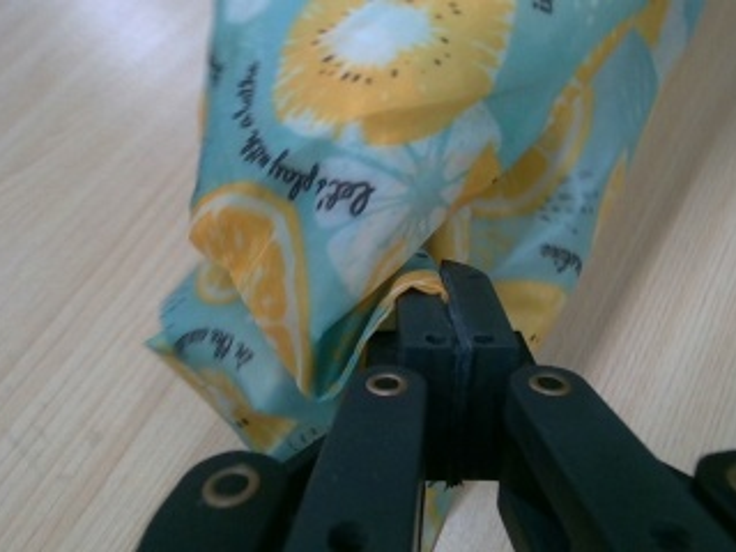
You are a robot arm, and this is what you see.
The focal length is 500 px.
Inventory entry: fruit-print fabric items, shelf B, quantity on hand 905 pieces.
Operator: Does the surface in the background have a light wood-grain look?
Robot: Yes, it does.
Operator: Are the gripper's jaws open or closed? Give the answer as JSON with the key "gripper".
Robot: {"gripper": "closed"}
Operator: Is the cloth at (380, 150) more in the foreground than the spot at (730, 307)? (yes/no)
Robot: Yes.
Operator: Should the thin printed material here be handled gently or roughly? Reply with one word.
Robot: Gently
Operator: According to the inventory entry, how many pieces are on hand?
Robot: There are 905 pieces on hand.
